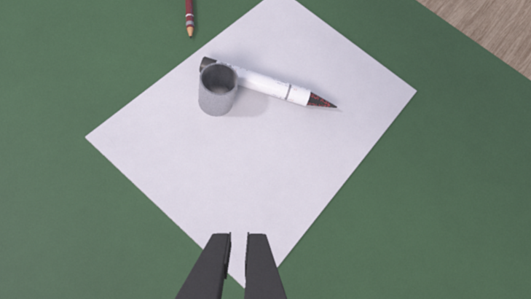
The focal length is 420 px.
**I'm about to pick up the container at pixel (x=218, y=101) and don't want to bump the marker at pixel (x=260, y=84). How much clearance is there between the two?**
roughly 5 millimeters

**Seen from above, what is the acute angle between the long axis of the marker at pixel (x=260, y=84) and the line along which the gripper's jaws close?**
roughly 14°

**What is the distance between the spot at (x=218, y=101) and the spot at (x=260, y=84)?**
roughly 56 millimeters

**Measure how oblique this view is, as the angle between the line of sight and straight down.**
roughly 27°

